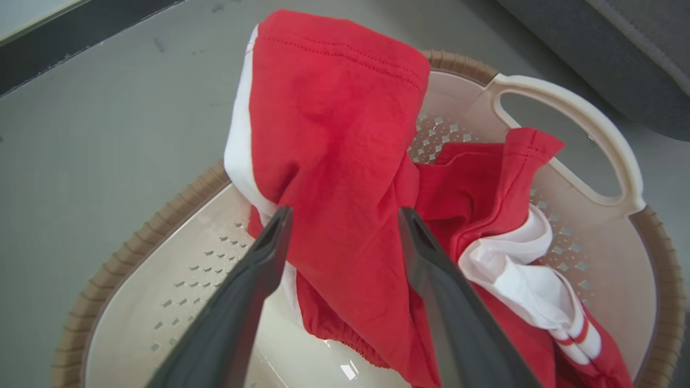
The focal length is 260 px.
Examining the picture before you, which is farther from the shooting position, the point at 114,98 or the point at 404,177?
the point at 114,98

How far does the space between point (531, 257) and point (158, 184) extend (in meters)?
0.358

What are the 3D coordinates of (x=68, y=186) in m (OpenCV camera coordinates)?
(-0.320, -0.023, 0.285)

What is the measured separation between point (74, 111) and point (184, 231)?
327 millimetres

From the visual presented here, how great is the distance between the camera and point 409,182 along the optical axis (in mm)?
168

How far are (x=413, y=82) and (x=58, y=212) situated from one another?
395mm

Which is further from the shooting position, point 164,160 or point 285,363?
point 164,160

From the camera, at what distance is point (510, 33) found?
369 mm

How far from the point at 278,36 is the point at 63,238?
335mm

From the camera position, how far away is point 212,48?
335mm

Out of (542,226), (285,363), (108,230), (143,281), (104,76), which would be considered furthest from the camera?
(104,76)

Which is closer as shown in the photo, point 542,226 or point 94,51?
point 542,226

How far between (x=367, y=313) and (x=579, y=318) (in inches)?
4.44

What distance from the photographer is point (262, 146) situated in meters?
0.134

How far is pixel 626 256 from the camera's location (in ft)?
0.514

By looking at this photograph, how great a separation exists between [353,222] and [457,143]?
12.0 centimetres

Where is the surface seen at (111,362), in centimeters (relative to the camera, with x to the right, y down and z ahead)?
(-11.5, 7.7, 12.0)

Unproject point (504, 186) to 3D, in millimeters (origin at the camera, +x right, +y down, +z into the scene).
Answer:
(88, -11, 142)

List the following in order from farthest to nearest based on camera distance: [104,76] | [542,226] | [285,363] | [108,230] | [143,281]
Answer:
1. [104,76]
2. [108,230]
3. [285,363]
4. [542,226]
5. [143,281]

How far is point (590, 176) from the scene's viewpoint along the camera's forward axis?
0.325 m

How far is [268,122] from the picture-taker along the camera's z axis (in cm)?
13.4

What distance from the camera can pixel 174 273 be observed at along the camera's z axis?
149mm

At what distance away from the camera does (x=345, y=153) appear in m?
0.149
